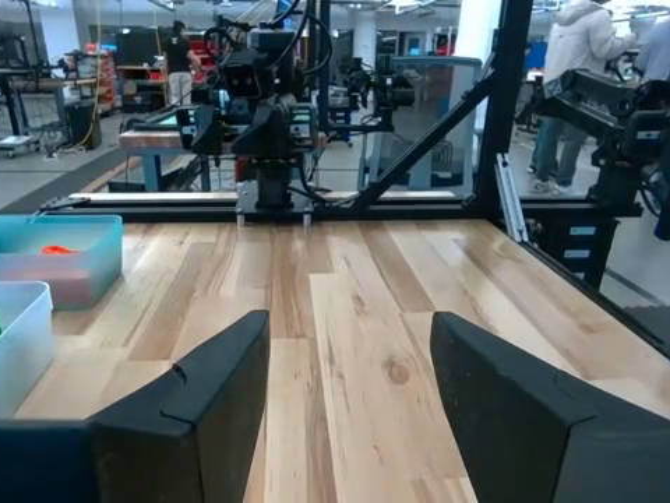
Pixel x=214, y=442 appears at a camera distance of 0.061 m.
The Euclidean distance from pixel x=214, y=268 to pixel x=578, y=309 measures 0.419 m.
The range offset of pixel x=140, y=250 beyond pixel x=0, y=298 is 0.240 m.
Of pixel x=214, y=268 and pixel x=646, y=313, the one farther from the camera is pixel x=214, y=268.
